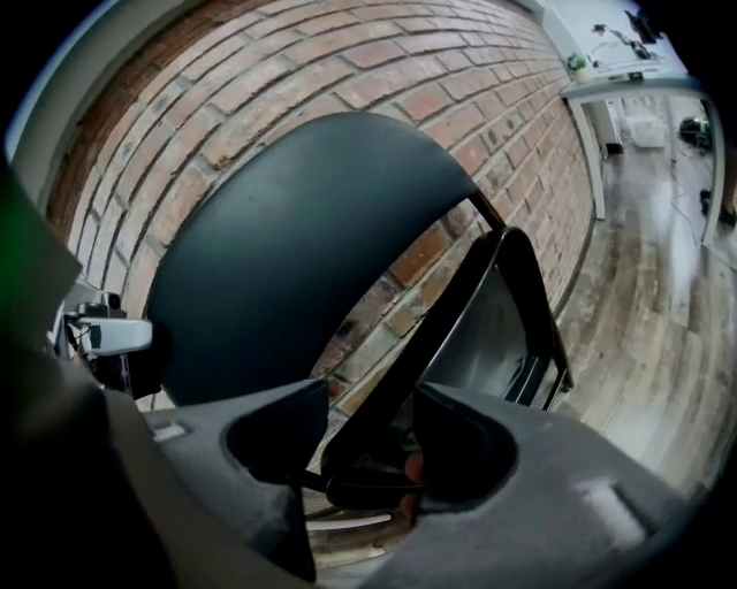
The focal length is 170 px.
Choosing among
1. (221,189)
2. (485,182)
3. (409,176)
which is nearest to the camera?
(221,189)

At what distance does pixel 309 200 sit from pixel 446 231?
211 mm

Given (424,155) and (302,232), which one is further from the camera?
(424,155)

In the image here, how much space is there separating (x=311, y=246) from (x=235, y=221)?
71mm

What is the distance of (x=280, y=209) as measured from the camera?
0.13 m

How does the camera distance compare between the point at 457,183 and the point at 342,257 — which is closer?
the point at 342,257

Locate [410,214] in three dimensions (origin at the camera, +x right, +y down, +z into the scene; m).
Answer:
(0.042, -0.090, 0.173)

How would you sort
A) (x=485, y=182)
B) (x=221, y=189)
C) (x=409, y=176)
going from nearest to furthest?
(x=221, y=189) < (x=409, y=176) < (x=485, y=182)

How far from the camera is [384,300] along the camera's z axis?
262 millimetres

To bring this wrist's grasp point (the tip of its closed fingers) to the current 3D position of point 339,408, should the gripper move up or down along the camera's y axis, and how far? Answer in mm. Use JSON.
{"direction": "down", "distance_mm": 159}

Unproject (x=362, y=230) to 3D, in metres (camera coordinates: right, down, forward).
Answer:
(-0.008, -0.064, 0.158)

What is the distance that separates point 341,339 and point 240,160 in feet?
0.91

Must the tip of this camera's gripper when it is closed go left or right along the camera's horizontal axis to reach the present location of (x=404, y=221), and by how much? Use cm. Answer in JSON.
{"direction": "right", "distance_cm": 4.2}

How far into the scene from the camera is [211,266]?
11.8 centimetres

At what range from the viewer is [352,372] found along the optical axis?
28.6 centimetres

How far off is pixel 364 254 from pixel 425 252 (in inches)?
5.25

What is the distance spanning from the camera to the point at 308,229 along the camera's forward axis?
0.465 feet

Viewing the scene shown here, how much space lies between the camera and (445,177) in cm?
17.9

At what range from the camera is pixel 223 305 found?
0.12 meters

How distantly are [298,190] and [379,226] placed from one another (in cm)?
8.2

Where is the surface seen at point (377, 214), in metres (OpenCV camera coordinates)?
(0.006, -0.082, 0.161)

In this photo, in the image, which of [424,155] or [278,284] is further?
[424,155]

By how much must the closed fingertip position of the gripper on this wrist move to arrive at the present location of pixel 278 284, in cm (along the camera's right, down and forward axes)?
(-7.2, -6.5, 3.3)

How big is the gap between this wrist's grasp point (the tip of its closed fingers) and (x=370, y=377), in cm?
21.5

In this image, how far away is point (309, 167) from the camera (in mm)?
136

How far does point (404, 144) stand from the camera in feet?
0.52

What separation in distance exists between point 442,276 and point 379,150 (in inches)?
8.19
